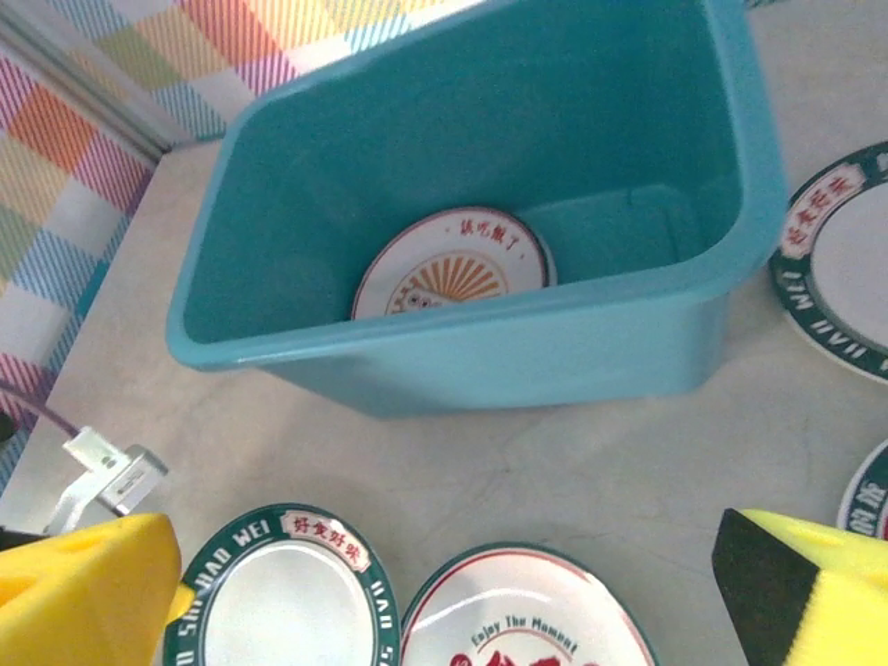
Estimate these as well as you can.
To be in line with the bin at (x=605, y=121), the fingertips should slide 11.6 cm right.
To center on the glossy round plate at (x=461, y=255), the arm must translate right.
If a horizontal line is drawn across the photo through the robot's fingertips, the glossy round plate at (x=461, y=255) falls above it.
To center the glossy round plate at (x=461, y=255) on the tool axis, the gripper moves 1.7 cm right and 7.4 cm down.
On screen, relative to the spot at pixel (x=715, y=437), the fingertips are lower.
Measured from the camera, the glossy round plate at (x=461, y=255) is 47.1 cm away.
